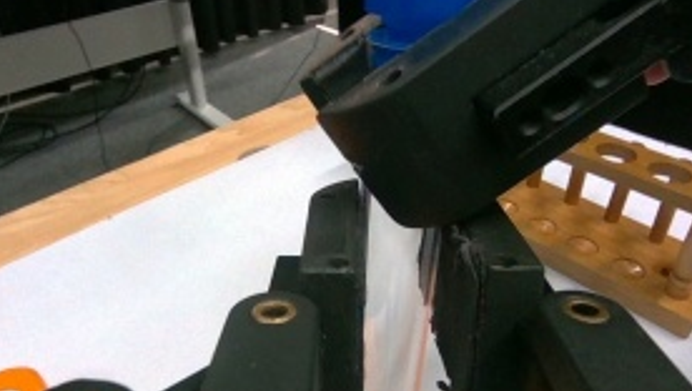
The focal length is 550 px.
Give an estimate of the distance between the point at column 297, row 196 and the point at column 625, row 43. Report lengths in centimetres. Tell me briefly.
approx 37 centimeters
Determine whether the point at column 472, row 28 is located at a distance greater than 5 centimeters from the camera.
Yep.
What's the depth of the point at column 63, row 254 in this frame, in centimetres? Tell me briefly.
38 centimeters or so.
